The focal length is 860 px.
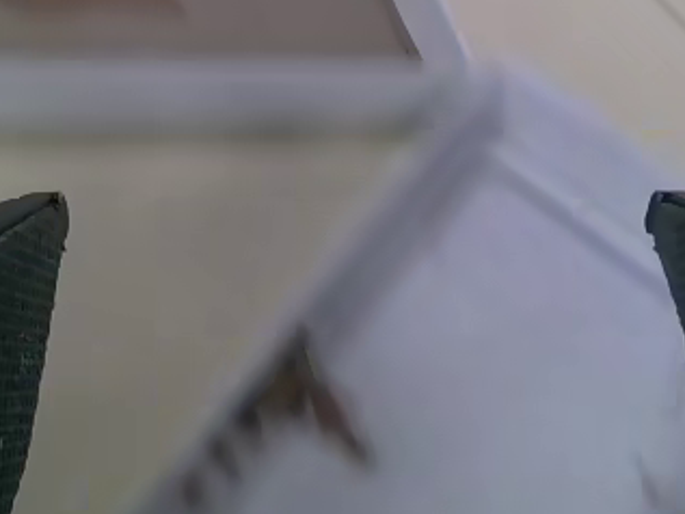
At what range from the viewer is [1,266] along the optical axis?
80 millimetres

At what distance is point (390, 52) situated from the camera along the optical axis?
240 mm

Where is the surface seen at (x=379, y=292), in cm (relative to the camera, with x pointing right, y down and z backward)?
(0.8, 0.8, -20.4)

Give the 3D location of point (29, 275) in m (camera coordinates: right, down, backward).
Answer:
(-0.033, 0.002, -0.089)

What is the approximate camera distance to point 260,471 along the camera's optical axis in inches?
6.68

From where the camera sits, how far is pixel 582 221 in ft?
0.787

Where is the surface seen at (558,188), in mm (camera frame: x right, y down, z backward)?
(60, -19, -243)

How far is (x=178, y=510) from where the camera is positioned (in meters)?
0.159

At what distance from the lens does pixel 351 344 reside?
0.632ft

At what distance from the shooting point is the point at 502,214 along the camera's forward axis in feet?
0.761

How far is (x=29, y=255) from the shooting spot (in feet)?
0.293

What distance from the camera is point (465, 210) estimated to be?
22.9 cm
